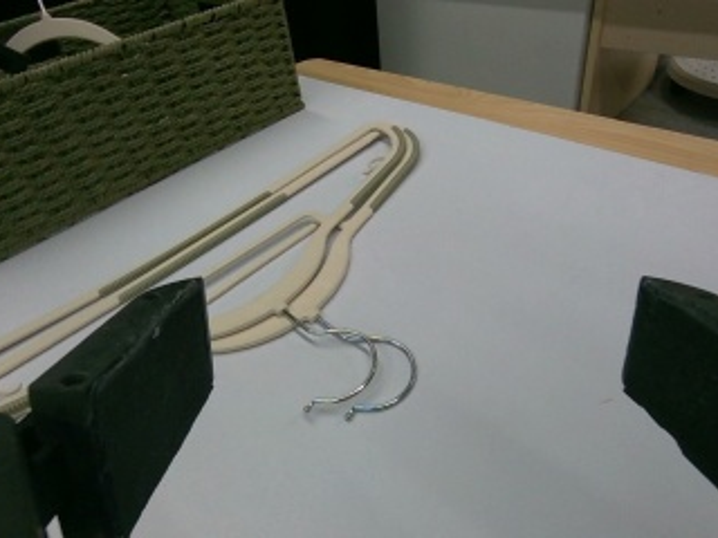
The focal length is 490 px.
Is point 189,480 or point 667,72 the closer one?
point 189,480

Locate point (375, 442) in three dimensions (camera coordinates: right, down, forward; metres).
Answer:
(0.008, 0.082, 0.229)

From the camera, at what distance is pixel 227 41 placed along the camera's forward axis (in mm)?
453

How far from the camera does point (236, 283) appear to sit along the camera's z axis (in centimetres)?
33.3

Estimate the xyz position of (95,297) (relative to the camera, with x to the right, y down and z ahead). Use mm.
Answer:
(-182, 19, 342)

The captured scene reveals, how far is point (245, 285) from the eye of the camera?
0.33m

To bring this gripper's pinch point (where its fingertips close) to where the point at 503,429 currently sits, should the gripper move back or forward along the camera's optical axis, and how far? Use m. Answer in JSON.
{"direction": "forward", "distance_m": 0.112}

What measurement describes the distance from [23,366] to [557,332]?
316mm

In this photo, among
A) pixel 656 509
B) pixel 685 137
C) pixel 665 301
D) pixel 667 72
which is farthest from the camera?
pixel 667 72

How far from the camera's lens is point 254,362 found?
0.911 ft

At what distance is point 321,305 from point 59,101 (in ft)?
0.88

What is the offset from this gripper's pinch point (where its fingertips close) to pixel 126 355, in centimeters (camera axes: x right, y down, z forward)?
(-4.5, 0.6, -4.3)

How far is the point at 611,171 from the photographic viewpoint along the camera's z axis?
362mm

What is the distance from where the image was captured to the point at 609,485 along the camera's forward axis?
0.20 m

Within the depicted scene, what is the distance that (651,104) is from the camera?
65.18 inches

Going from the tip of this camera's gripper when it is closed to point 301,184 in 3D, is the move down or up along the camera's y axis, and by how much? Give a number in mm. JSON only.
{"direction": "up", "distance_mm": 77}

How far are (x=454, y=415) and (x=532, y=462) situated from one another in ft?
0.13

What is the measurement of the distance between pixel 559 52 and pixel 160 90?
129.0cm

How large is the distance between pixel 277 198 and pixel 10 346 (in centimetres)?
20.8

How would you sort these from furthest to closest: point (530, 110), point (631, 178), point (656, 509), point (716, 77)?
point (716, 77), point (530, 110), point (631, 178), point (656, 509)

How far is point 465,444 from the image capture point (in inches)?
8.71

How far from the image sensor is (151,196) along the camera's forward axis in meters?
0.44

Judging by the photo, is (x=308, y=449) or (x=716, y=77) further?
(x=716, y=77)

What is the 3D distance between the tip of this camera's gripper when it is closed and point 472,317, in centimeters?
17.5

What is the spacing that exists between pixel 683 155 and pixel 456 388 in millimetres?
308

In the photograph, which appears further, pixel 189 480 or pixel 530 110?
pixel 530 110

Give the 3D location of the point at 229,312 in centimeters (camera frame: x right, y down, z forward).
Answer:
(-8.1, 2.8, 31.0)
